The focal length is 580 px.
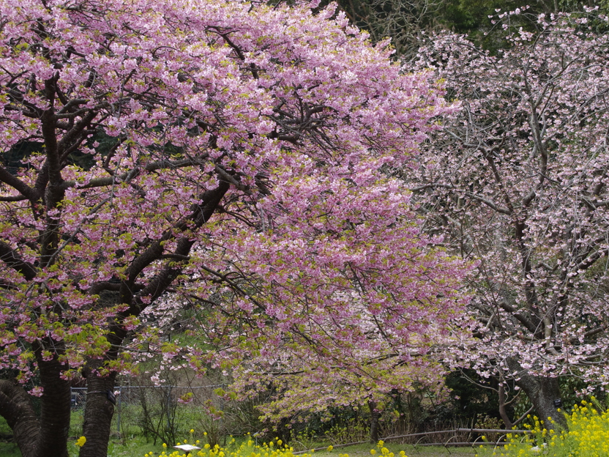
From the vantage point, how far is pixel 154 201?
542 centimetres

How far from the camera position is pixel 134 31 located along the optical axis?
17.4 feet

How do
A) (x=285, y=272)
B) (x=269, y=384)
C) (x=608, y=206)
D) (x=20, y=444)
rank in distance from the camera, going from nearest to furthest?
(x=285, y=272), (x=20, y=444), (x=608, y=206), (x=269, y=384)

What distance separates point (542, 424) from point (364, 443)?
456 centimetres

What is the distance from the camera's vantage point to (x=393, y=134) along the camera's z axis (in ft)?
21.5

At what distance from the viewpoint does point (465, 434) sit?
11.8 meters

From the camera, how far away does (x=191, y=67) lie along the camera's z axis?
205 inches

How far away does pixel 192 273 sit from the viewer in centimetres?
712

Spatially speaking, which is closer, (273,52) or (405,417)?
(273,52)

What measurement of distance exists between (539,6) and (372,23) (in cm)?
499

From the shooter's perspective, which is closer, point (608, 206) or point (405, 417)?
point (608, 206)

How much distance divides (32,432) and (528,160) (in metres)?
7.62

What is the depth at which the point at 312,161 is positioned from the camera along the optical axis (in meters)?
5.64

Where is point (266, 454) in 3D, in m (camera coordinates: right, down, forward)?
(-0.38, 2.24, 5.83)

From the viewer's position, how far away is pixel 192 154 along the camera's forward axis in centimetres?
537

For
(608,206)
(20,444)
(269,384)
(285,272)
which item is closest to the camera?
(285,272)

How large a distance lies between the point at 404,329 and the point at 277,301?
4.95 feet

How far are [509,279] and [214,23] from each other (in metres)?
5.85

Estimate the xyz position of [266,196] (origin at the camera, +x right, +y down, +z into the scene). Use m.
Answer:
(-0.34, -0.29, 5.34)

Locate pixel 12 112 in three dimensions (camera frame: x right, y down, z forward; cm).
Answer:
(-288, -115, 589)

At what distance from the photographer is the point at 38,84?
5339 mm

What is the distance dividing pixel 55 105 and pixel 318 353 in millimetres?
4080

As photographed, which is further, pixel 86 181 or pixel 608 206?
pixel 608 206
